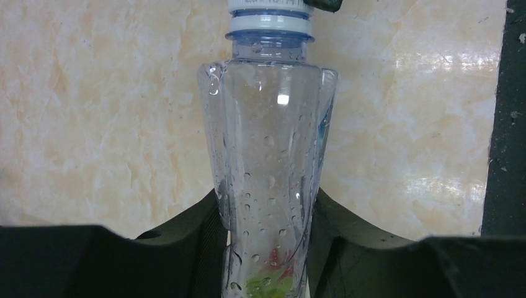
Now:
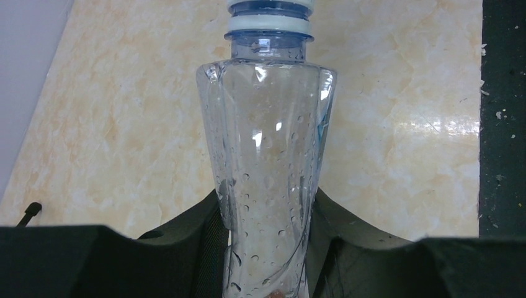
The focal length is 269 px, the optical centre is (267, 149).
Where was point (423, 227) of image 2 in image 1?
[425, 175]
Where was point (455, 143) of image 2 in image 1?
[469, 75]
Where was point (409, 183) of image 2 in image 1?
[411, 126]
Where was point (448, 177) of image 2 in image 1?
[457, 118]
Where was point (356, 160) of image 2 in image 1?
[350, 102]
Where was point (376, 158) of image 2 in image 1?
[373, 98]
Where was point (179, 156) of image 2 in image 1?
[143, 107]
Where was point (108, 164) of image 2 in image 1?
[63, 121]
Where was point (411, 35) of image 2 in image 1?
out of view
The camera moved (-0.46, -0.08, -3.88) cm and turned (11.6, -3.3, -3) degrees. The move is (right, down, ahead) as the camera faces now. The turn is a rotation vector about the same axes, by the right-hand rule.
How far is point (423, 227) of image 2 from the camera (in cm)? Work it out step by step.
Same point in image 1: (425, 175)
Lens distortion: small
Corrected for the turn = (425, 175) rotated by (-11.6, 3.3, 3) degrees = (451, 244)
Shift in x = 451 - 423 = 28 px
Pixels from centre = 451 - 267 = 184 px
Depth = (focal length * move right - pixels from centre * move ahead) / shift = (269 * (-0.46) - 184 * (-3.88)) / 28 = (-123.74 - (-713.92)) / 28 = 590.18 / 28 = 21.1 cm
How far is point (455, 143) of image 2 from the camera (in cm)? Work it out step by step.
Same point in image 1: (469, 75)
Lens distortion: small
Corrected for the turn = (469, 75) rotated by (-11.6, 3.3, 3) degrees = (490, 140)
Shift in x = 490 - 455 = 35 px
Pixels from centre = 490 - 267 = 223 px
Depth = (focal length * move right - pixels from centre * move ahead) / shift = (269 * (-0.46) - 223 * (-3.88)) / 35 = (-123.74 - (-865.24)) / 35 = 741.5 / 35 = 21.2 cm
